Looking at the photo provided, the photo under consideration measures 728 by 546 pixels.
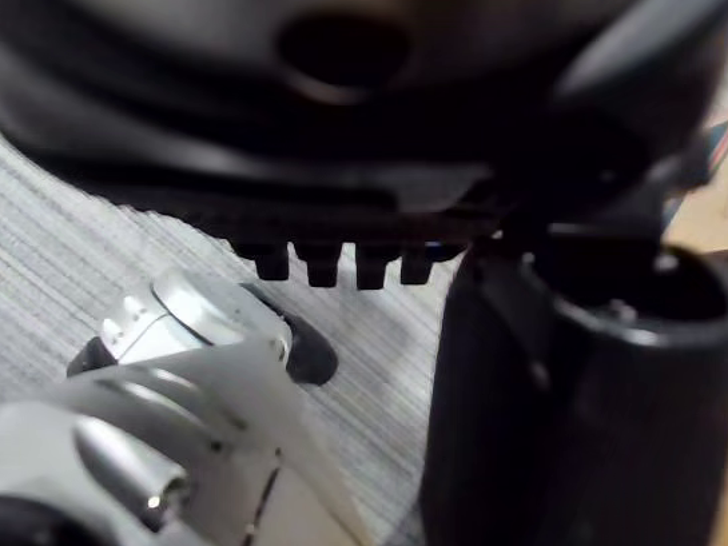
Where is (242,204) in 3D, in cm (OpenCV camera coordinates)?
(-1.8, -1.0, 6.1)

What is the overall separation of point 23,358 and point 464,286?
61.8 cm

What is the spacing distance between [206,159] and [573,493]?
61mm

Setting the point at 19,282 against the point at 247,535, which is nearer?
the point at 247,535

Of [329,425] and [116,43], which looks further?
[329,425]

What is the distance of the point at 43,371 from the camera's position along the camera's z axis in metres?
0.490

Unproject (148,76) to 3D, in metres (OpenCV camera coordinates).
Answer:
(-0.024, -0.021, 0.045)

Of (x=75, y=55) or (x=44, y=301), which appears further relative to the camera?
(x=44, y=301)

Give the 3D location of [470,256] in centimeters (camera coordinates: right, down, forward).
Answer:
(1.7, -0.2, 6.5)

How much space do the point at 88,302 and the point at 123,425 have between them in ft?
1.724

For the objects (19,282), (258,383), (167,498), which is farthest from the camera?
(19,282)

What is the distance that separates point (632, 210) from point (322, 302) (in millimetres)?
499

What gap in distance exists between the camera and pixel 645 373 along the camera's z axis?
4.3 centimetres

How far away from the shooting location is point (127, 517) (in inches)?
2.28

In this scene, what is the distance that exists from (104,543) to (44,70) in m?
0.061

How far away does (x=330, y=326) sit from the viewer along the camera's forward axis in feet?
1.789

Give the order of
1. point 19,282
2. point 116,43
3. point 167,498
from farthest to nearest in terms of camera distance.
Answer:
point 19,282, point 167,498, point 116,43

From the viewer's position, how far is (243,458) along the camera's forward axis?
0.295 ft

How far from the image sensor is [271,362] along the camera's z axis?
218mm

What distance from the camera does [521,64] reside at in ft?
0.148

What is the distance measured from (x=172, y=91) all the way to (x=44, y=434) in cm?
6.1

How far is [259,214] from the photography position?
0.066 m

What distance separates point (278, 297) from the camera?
1.724 feet
